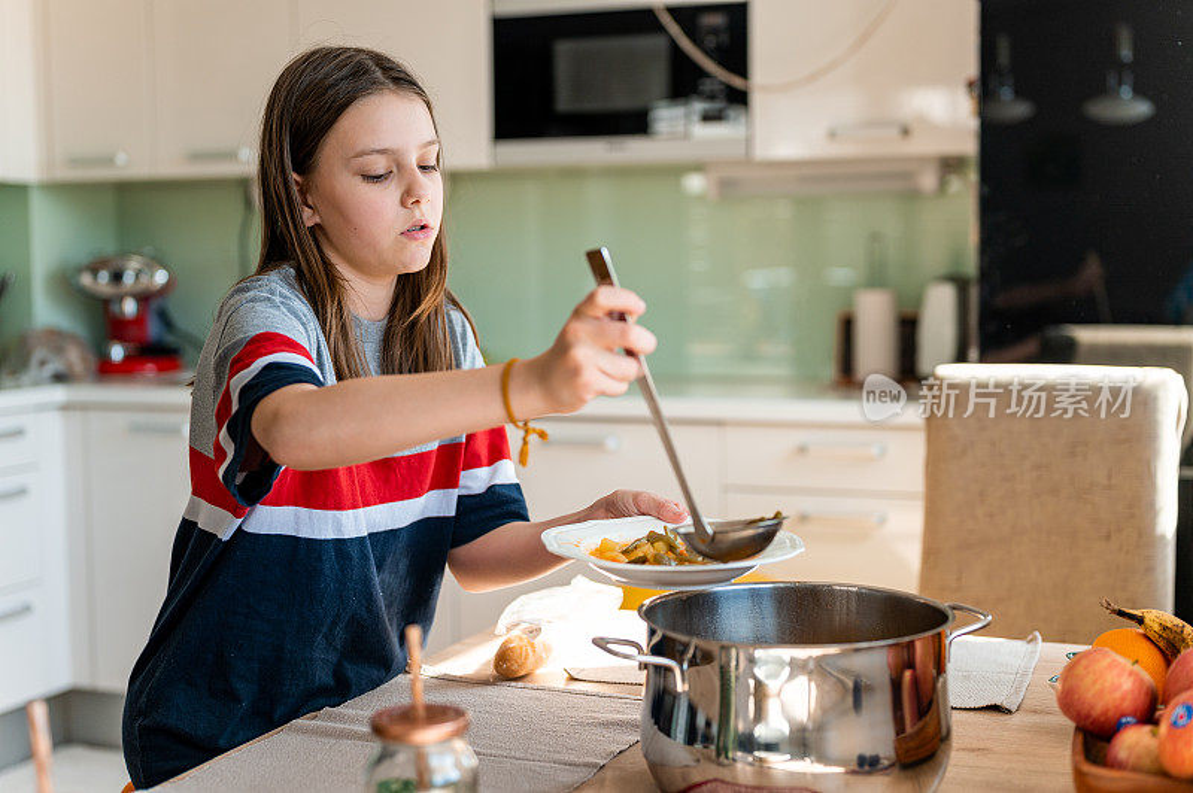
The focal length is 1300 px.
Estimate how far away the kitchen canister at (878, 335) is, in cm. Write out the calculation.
Endpoints: (862, 288), (862, 382)
Real size ≈ 22.5 cm
Size in the image = 382 - 288 = 94 px
Distance from the camera = focal length * real size / size in the image = 1300 * 22.5 / 94 = 311.2 cm
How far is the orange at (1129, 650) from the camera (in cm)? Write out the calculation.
Endpoints: (1093, 642), (1163, 692)
Real size ≈ 6.7 cm
Size in the image = sqrt((1163 - 1093)^2 + (692 - 642)^2) = 86 px
Distance from the camera = focal length * real size / size in the image = 1300 * 6.7 / 86 = 101.3 cm
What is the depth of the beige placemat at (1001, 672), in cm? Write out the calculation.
Endpoints: (948, 665), (1037, 665)
Real size ≈ 7.9 cm
Size in the image = 1037 - 948 = 89 px
Distance from the camera = focal length * real size / size in the image = 1300 * 7.9 / 89 = 115.4 cm
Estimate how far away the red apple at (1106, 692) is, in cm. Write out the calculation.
Endpoints: (1055, 694), (1157, 694)
Real size ≈ 6.7 cm
Size in the image = 1157 - 1055 = 102 px
Distance from the camera = focal length * real size / size in the image = 1300 * 6.7 / 102 = 85.4 cm
